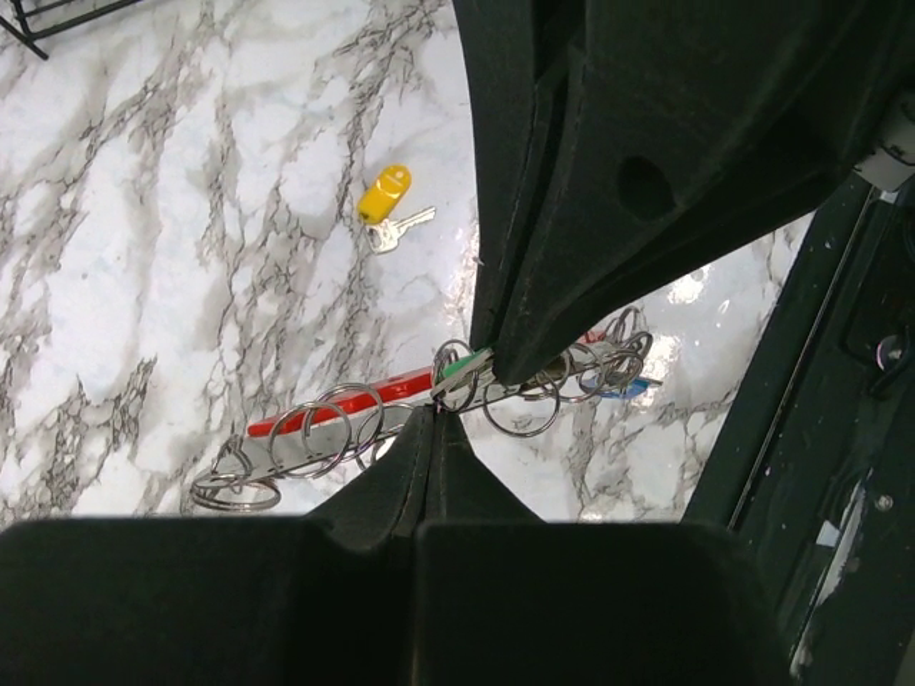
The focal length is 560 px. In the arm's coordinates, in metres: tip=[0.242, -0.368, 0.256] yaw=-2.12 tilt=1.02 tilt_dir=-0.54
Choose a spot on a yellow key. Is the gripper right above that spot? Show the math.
Yellow key: pixel (382, 196)
Spot straight below the gripper: (462, 427)
Error right in the picture ≈ -0.056 m
Error up in the picture ≈ 0.162 m
Picture right, in the arm's axes = (cos(yaw), sin(yaw)) = (cos(-2.12), sin(-2.12)) = (-0.522, -0.853)
Picture up, in the arm's axes = (-sin(yaw), cos(yaw)) = (0.853, -0.522)
Move = error right × picture right + error up × picture up = -0.056 × (-0.522, -0.853) + 0.162 × (0.853, -0.522) = (0.167, -0.037) m
New position = tip + move = (0.242, -0.368) + (0.167, -0.037) = (0.409, -0.405) m
Length of the move = √(0.167² + (-0.037)²) = 0.171 m
Lined up (within 0.02 m)? 0.171 ≥ 0.02, so no
